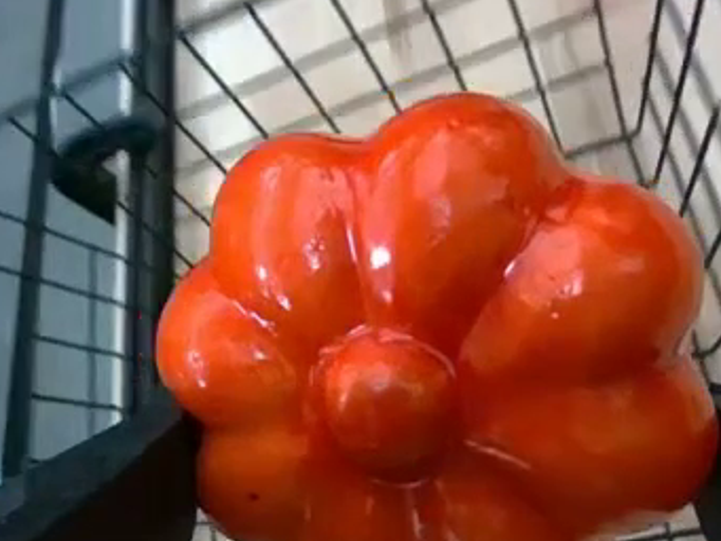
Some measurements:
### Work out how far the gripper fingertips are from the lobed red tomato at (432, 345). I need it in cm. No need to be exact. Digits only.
3

